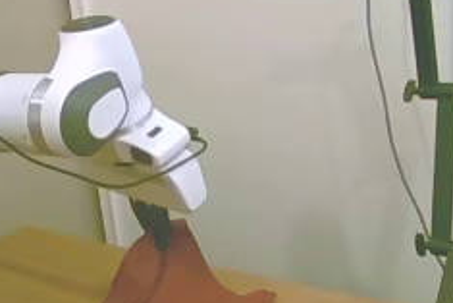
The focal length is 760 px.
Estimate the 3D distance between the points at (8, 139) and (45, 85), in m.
0.082
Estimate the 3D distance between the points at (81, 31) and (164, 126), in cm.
15.9
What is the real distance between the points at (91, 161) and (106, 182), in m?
0.036
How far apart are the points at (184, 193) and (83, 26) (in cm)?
23.4
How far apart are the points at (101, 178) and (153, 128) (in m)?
0.147
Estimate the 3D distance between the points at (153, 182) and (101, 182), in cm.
11.4
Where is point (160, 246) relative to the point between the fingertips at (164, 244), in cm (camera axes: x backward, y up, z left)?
1.5, -0.1, 0.6
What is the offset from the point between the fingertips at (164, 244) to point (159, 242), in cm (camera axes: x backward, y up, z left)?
1.7, 0.5, 0.9
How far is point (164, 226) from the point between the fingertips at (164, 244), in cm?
3.8
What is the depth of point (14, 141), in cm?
87.1
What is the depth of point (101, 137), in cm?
83.9
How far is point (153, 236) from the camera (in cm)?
104.3
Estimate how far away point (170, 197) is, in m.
0.946
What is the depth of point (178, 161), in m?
0.917
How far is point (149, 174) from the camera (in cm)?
95.5
